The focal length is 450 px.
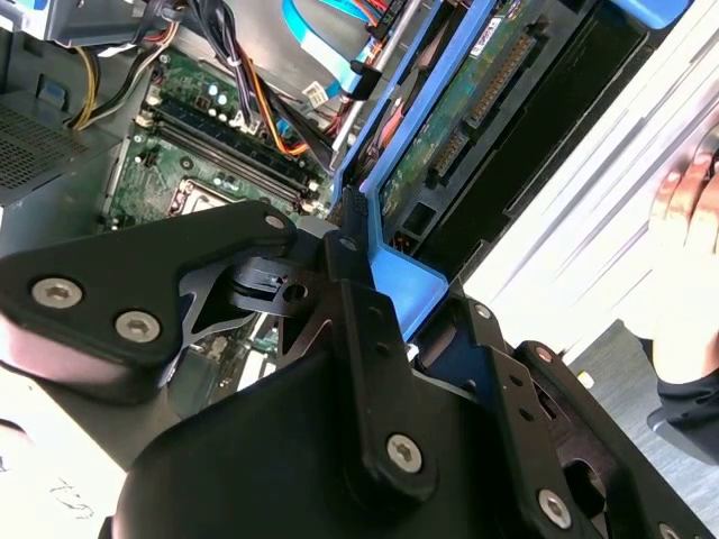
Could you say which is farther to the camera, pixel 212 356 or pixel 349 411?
pixel 212 356

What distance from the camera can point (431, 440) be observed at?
68mm

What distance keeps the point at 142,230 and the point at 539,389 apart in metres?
0.10

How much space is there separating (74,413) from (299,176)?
1.102ft

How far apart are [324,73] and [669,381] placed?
62.7 cm

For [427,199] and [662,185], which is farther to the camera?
[662,185]

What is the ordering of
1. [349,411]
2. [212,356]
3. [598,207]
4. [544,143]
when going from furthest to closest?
1. [212,356]
2. [598,207]
3. [544,143]
4. [349,411]

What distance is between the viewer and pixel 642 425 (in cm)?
174.9

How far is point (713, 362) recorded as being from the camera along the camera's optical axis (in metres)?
0.58

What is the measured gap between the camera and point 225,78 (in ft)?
1.18

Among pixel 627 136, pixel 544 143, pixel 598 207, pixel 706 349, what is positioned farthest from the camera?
pixel 706 349

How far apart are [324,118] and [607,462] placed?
29.2cm

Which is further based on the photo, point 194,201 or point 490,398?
point 194,201

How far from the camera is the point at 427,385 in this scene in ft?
0.29

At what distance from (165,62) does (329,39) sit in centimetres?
13.1

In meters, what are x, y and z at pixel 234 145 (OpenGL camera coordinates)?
(-0.101, 0.100, -0.363)

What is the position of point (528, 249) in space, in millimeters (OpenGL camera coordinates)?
(171, 17, -446)

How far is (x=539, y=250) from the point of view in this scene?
0.45 meters

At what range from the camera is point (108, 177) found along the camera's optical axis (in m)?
0.40

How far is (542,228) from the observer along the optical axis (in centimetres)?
43.4

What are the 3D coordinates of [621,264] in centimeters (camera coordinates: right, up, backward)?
(27.0, 0.3, -45.2)

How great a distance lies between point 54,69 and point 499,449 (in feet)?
1.45

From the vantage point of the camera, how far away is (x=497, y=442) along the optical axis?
7.7cm
